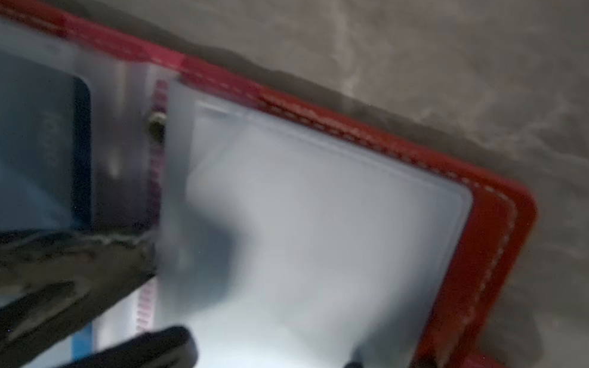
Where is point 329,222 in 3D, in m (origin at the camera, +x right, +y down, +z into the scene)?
(0.009, 0.008, 0.088)

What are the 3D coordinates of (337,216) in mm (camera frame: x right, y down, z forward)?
(10, 6, 87)

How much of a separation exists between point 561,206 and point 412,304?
0.04 meters

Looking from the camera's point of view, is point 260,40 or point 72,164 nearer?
point 260,40

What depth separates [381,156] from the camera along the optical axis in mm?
79

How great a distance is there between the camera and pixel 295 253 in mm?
94

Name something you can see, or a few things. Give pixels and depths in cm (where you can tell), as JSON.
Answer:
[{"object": "clear sleeve", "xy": [315, 239]}, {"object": "card holder", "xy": [500, 239], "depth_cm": 7.7}]

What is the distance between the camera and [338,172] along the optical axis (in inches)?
3.28

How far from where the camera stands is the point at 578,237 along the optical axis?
2.83 inches

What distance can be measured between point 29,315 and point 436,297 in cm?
8.3

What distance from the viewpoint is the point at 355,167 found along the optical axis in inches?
3.21

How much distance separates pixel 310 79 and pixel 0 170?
0.270 feet

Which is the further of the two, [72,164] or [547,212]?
[72,164]

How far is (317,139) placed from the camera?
82mm

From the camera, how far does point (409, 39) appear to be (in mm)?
70

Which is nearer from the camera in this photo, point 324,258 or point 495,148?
point 495,148

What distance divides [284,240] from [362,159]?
0.03 meters

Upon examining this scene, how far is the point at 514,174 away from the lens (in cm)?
7.2
